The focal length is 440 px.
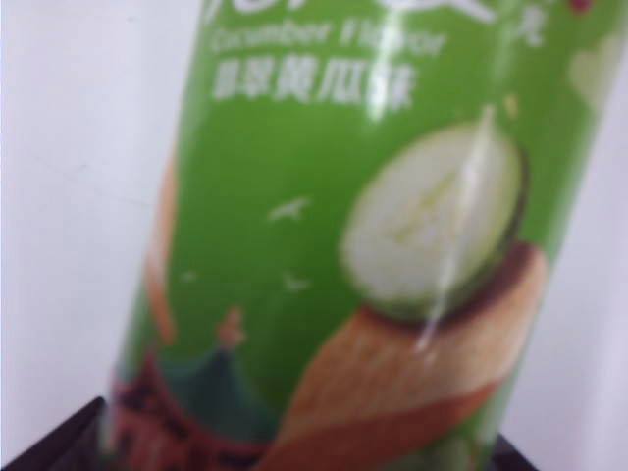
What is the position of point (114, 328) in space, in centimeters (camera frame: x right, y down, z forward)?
(-5.9, 2.6, 12.6)

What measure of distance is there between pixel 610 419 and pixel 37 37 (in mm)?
183

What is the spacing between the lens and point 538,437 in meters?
0.120

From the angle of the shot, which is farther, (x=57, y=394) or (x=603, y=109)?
(x=57, y=394)

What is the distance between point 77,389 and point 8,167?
65mm

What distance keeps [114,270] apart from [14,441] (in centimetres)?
6.3

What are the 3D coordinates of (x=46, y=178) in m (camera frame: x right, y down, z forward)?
(-0.075, -0.016, 0.123)

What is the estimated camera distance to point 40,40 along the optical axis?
0.388 feet

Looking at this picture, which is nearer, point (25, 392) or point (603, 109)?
point (603, 109)

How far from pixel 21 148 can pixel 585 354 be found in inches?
6.32

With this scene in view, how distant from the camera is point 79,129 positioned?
0.120 meters

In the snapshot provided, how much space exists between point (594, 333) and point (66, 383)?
14.6cm

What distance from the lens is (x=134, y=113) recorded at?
0.119 metres

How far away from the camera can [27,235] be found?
125mm

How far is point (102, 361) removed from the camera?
12.7 cm

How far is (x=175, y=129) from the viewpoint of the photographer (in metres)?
0.118

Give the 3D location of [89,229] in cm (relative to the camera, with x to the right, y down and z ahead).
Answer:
(-6.4, -0.2, 12.3)

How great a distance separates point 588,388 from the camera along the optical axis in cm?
11.8

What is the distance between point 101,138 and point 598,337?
14.1 cm

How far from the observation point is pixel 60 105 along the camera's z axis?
0.120m
